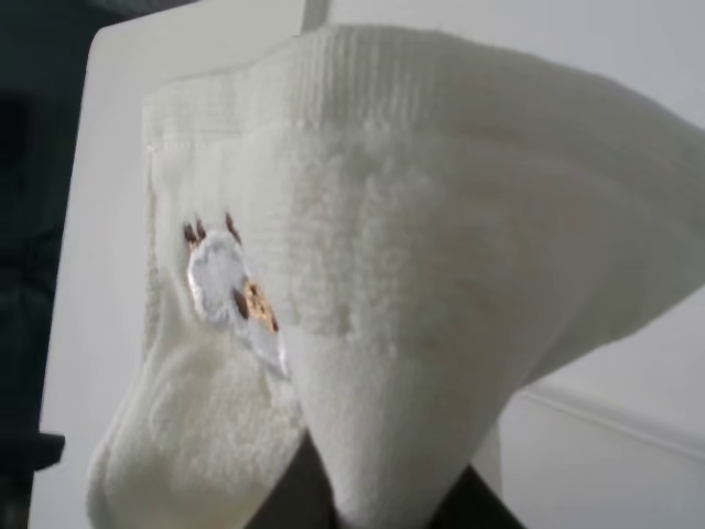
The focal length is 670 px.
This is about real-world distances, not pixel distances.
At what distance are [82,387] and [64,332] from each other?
6.5 centimetres

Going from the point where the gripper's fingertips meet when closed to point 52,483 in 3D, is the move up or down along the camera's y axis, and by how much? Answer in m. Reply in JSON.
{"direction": "down", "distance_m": 0.188}

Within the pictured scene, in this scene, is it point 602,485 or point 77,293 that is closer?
point 602,485

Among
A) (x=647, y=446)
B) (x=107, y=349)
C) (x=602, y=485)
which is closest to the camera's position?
(x=602, y=485)

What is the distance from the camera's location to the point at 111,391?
1.959 ft

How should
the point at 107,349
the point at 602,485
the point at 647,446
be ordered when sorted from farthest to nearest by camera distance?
1. the point at 107,349
2. the point at 647,446
3. the point at 602,485

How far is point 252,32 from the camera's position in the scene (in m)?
0.466

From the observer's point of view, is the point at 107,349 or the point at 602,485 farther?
the point at 107,349

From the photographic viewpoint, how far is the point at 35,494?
0.714 meters

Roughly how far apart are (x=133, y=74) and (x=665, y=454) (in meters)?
0.505

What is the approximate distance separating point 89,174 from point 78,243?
0.220ft

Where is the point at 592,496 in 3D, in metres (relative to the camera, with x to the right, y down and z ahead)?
(0.031, 0.030, 0.089)

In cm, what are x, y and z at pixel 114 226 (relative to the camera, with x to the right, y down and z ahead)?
(-21.5, -3.7, 60.2)

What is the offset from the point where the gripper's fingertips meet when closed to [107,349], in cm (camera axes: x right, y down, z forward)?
(-22.4, 4.4, 48.6)

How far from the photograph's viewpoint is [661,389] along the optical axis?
0.892 feet

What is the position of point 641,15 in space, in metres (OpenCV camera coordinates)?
(0.120, -0.106, 0.284)

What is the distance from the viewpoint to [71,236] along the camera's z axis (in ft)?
2.179

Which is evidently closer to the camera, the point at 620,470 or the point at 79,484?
the point at 620,470

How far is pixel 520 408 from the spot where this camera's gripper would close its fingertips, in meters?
0.206

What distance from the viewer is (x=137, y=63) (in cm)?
58.0

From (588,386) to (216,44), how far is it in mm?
359

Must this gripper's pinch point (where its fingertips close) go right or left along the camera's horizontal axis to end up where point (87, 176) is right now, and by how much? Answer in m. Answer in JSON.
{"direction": "left", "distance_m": 0.256}

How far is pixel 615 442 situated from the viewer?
0.916ft

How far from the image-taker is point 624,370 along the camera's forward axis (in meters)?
0.281

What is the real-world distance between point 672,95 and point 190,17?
1.239ft

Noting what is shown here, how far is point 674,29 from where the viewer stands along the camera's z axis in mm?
275

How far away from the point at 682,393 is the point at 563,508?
195mm
